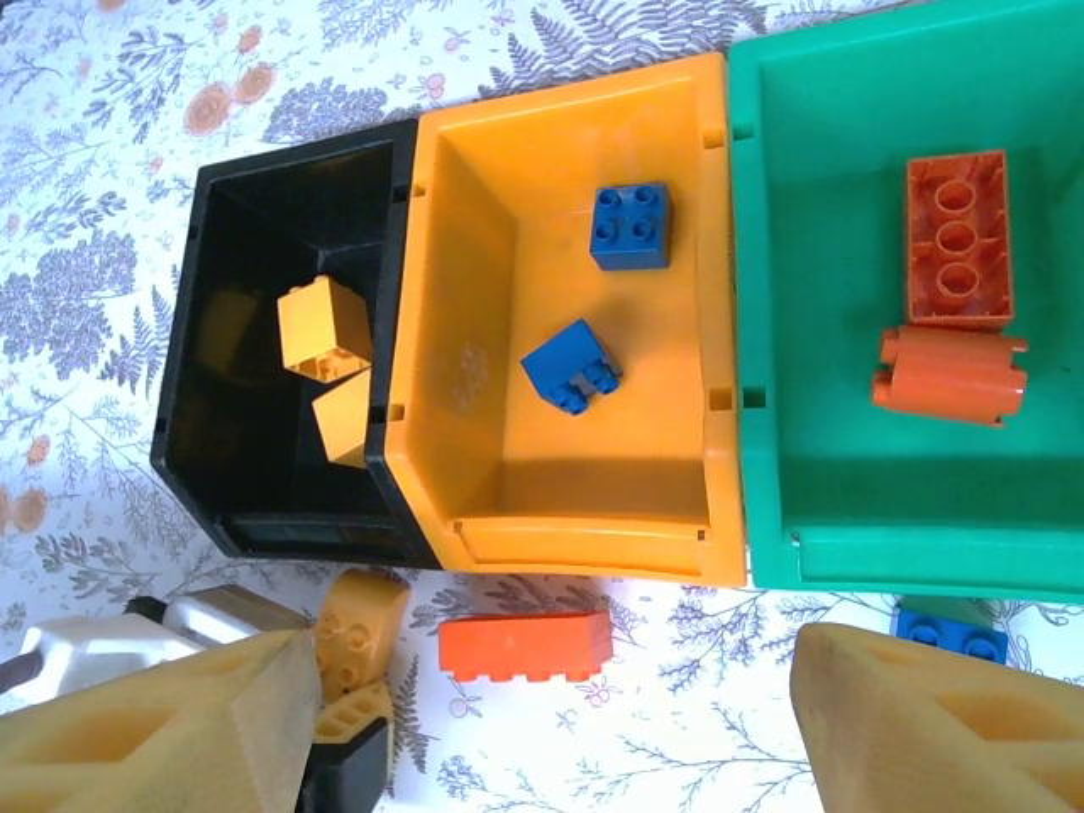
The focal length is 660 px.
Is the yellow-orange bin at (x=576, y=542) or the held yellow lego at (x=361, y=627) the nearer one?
That would be the yellow-orange bin.
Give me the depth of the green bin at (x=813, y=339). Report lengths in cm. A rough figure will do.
I'd say 26 centimetres.
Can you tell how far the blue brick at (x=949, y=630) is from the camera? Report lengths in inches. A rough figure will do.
Its depth is about 8 inches.
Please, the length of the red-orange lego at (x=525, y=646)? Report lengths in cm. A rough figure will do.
7 centimetres.
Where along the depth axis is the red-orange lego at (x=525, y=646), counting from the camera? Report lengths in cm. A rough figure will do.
It's 25 centimetres away.
